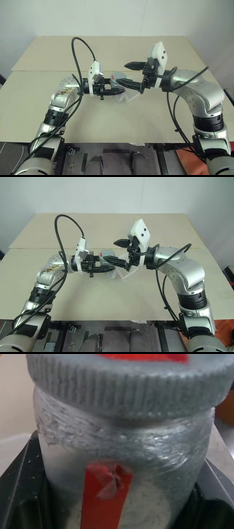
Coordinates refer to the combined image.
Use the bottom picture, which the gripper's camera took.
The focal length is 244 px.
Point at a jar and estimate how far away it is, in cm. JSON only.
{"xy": [124, 459], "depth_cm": 5.3}
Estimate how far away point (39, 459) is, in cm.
7.0
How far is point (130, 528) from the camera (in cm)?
6.2
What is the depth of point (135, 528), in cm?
6.2
